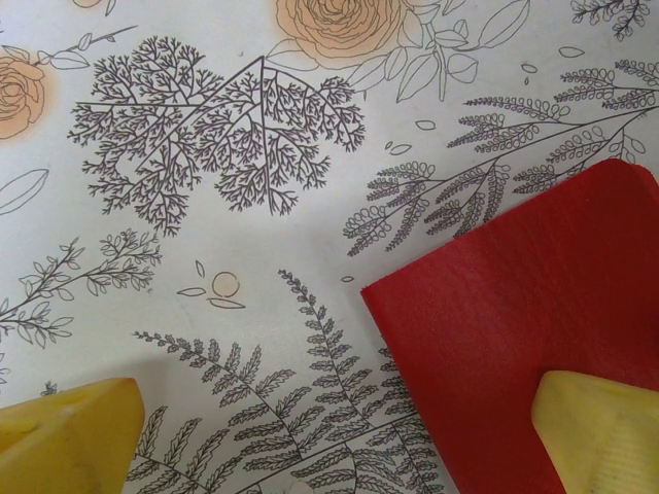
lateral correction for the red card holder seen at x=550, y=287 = right
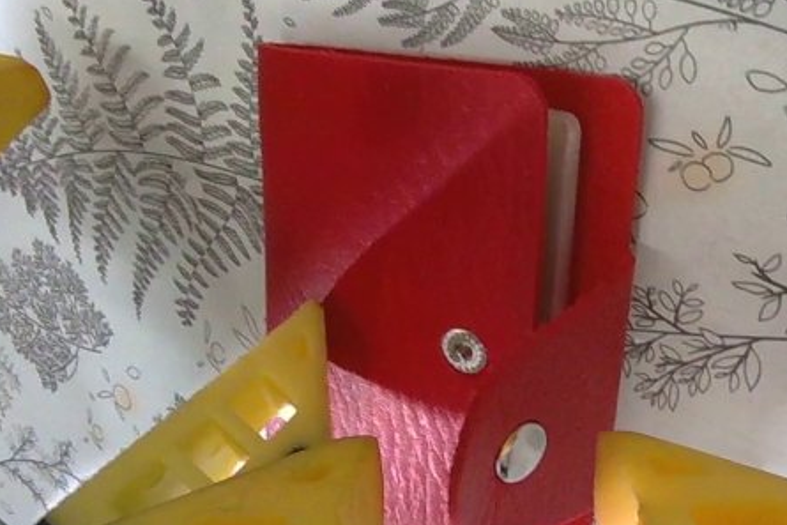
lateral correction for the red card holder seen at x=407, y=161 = left
